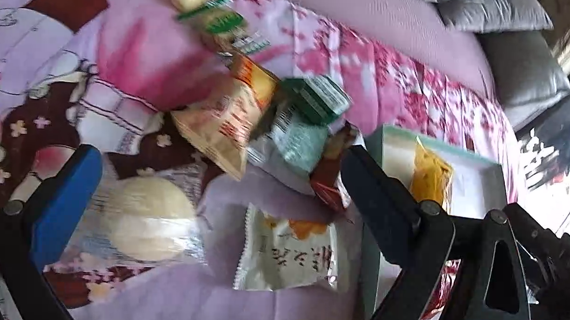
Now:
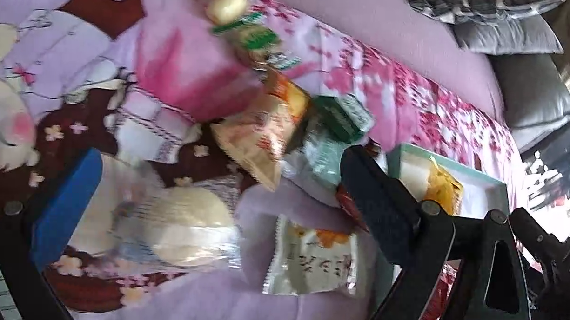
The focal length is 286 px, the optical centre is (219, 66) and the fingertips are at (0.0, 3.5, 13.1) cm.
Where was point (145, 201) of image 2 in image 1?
[101, 193]
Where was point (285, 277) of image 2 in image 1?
[257, 272]
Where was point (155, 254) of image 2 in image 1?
[115, 248]
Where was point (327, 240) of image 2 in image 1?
[302, 231]
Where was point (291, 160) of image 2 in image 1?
[259, 147]
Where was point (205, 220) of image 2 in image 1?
[163, 212]
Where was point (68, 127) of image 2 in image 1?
[31, 122]
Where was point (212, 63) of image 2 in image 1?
[176, 51]
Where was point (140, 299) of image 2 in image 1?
[106, 295]
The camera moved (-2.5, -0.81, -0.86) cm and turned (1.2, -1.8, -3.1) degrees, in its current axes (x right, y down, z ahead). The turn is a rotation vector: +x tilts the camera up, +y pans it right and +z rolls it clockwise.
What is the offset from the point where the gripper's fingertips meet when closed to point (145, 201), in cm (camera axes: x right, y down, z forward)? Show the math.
Same point in image 1: (101, 193)
Lens distortion: too large to triangulate
Depth ≈ 16.3 cm
Right of the camera ≈ -4.7 cm
Down from the camera ≈ 8.6 cm
From the fingertips = (right, down, depth) - fingertips = (-4.7, 8.6, 16.3) - (0.0, 3.5, 13.1) = (-4.7, 5.1, 3.2) cm
Would the fingertips close on that exact spot? no
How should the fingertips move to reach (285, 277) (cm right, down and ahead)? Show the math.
Same point in image 1: (257, 272)
Lens distortion: too large to triangulate
Depth ≈ 16.5 cm
Right of the camera ≈ 4.9 cm
Down from the camera ≈ 15.7 cm
From the fingertips = (right, down, depth) - fingertips = (4.9, 15.7, 16.5) - (0.0, 3.5, 13.1) = (4.9, 12.2, 3.4) cm
Would the fingertips close on that exact spot? no
